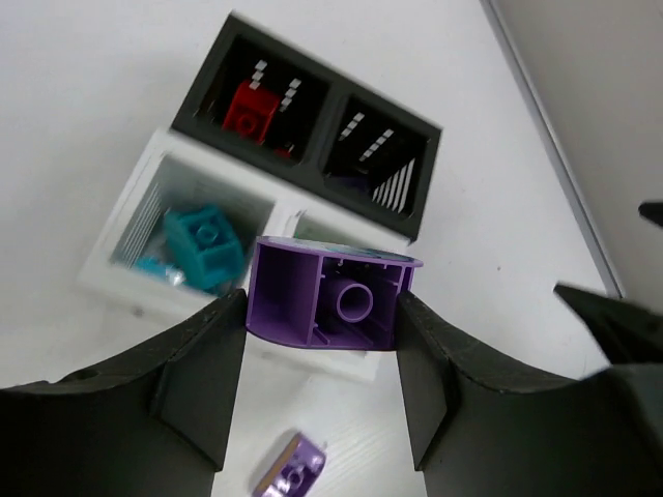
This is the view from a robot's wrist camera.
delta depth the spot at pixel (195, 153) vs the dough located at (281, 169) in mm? no dough visible
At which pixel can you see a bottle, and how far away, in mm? not in view
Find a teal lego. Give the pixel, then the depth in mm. (205, 241), 282 millimeters
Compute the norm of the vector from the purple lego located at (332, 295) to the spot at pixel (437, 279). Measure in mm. approx. 347 millimeters
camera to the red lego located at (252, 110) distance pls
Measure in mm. approx. 319 millimeters
